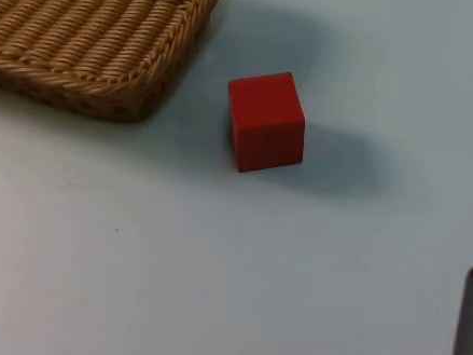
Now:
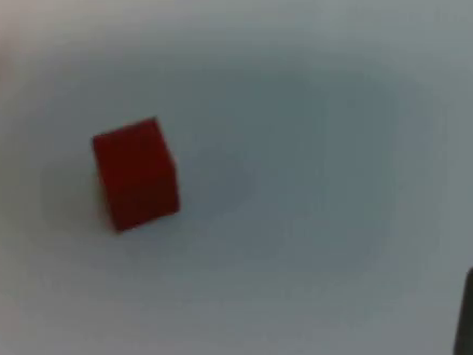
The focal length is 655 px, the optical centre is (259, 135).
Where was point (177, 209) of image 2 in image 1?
[299, 161]
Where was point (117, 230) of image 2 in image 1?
[239, 169]
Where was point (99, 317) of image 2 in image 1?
[212, 245]
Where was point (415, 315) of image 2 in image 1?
out of view
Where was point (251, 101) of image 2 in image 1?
[381, 75]
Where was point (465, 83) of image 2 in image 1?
out of view
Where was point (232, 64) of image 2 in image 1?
[367, 36]
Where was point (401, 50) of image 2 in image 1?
out of view
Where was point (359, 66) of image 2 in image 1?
out of view
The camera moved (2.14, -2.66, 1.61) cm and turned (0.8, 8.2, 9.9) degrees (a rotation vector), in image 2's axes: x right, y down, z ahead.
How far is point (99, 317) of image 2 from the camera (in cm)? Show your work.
Same point in image 1: (212, 245)
Lens distortion: small
Without the rotation = (212, 245) rotated by (-0.8, -8.2, -9.9) degrees = (137, 271)
Parallax in y = 271 - 317 = -46 px
Pixels from centre = 271 - 135 = 136 px
Depth = (focal length · move down - pixels from centre · move ahead) / parallax = (655 · (-2.66) - 136 · 1.61) / (-46) = (-1742.3 - 218.96) / (-46) = -1961.26 / (-46) = 42.6 cm
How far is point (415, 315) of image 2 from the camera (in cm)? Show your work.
Same point in image 1: out of view, so can't triangulate
Depth by eye ≈ 42.9 cm
